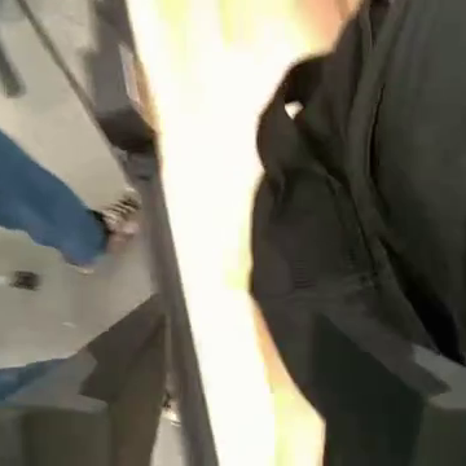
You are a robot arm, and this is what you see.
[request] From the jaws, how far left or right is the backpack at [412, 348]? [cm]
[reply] Should be 2.8 cm to the right.
